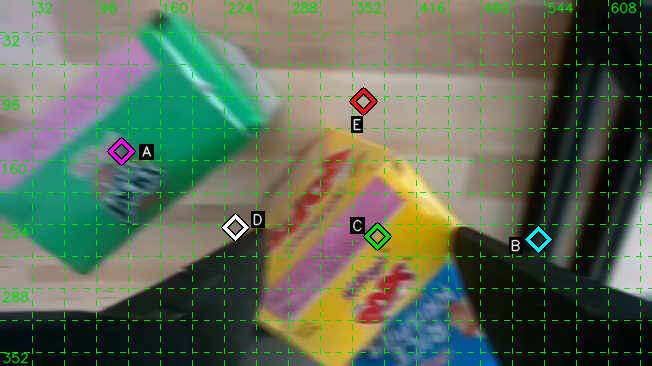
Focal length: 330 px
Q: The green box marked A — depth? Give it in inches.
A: approx. 3 inches
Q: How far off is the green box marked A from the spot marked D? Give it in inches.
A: approx. 6 inches
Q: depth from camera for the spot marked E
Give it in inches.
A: approx. 8 inches
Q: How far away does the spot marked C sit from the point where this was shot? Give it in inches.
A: approx. 4 inches
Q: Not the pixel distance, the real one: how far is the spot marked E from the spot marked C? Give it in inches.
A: approx. 5 inches
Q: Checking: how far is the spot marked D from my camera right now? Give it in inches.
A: approx. 9 inches
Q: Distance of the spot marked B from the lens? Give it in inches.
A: approx. 9 inches
